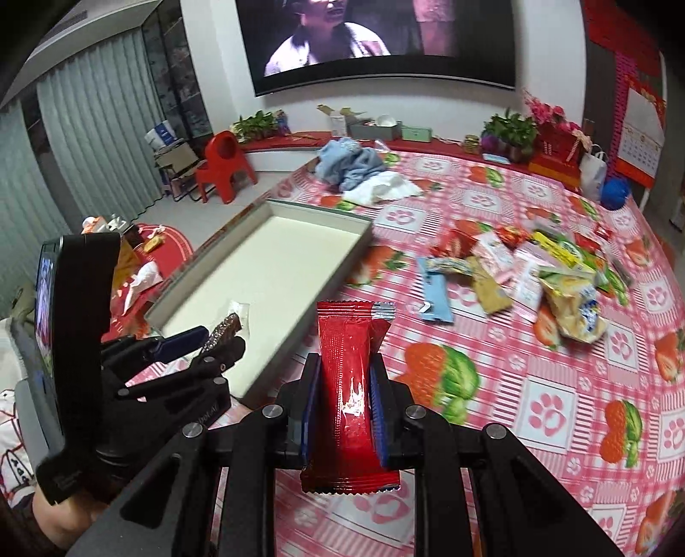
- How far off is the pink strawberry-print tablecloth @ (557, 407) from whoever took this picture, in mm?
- 183 mm
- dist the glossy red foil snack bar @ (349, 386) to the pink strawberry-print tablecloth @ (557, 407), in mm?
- 239 mm
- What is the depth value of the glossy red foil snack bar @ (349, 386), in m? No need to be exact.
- 0.10 m
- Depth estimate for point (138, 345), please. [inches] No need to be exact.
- 6 in
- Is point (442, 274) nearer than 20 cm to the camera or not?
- no
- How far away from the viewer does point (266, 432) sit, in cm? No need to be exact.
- 7 cm
